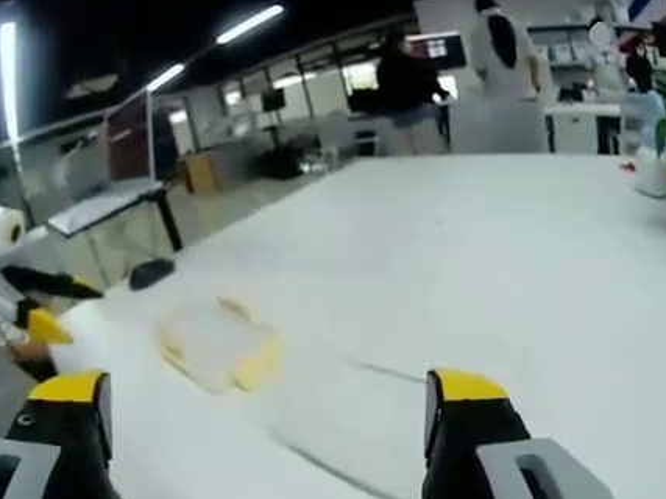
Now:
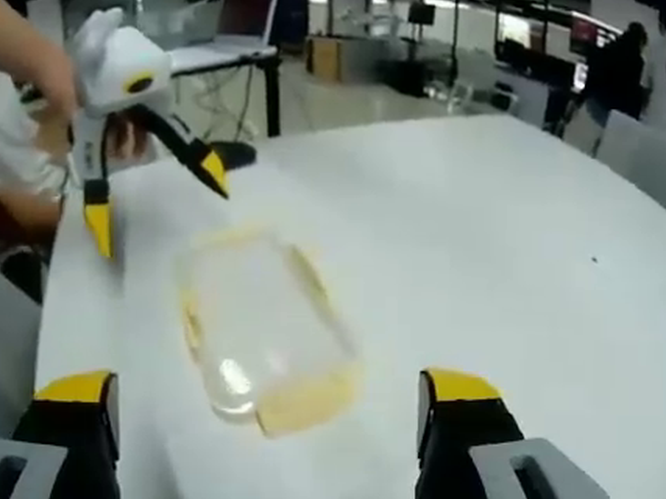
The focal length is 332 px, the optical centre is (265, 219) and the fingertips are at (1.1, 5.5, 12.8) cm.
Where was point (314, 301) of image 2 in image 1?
[247, 322]
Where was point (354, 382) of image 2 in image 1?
[283, 349]
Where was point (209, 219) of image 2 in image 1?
[161, 308]
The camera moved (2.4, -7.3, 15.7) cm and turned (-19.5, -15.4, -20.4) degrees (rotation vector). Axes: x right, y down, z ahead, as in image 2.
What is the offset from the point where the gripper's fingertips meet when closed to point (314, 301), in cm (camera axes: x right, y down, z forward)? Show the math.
Same point in image 1: (247, 322)
Lens distortion: small
Without the rotation = (247, 322) rotated by (19.5, 15.4, 20.4) degrees = (321, 212)
Shift in y = 212 - 301 = -89 px
Pixels from centre = 212 - 219 = -7 px
Depth = (focal length * move down - pixels from centre * move ahead) / shift = (332 * (-7.3) - (-7) * 15.7) / (-89) = (-2423.6 - (-109.9)) / (-89) = -2313.7 / (-89) = 26.0 cm
Right of the camera ≈ 3.9 cm
Down from the camera ≈ 6.7 cm
Offset = (right, down, depth) - fingertips = (3.9, 6.7, 26.0) - (1.1, 5.5, 12.8) = (2.8, 1.2, 13.2) cm
Would the fingertips close on that exact spot? no
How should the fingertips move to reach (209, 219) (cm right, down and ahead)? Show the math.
Same point in image 1: (161, 308)
Lens distortion: too large to triangulate
Depth by eye ≈ 36.8 cm
Right of the camera = (x - centre x) * depth / focal length = (209 - 265) * 36.8 / 332 = -6.2 cm
Down from the camera = (y - centre y) * depth / focal length = (219 - 219) * 36.8 / 332 = 0.0 cm
Offset = (right, down, depth) - fingertips = (-6.2, 0.0, 36.8) - (1.1, 5.5, 12.8) = (-7.3, -5.5, 24.0) cm
Would the fingertips close on that exact spot? no
